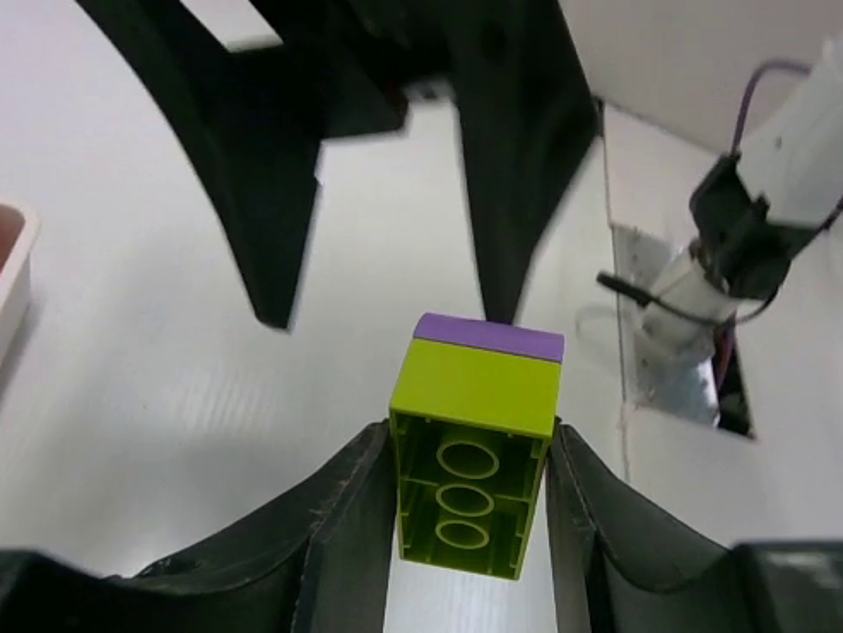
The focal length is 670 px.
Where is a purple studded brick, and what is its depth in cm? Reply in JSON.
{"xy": [546, 346], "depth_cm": 14.0}
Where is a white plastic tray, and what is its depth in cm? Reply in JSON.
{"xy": [12, 228], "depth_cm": 33.8}
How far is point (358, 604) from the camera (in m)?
0.11
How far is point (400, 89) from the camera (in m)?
0.24
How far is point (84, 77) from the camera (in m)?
0.48
